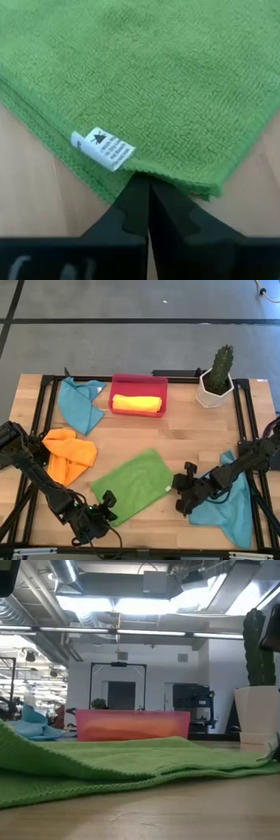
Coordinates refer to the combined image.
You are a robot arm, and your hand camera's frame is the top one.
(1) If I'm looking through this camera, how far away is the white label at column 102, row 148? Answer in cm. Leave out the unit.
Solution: 10
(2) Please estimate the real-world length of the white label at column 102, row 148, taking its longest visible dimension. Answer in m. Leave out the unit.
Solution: 0.03
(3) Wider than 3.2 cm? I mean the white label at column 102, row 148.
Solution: No
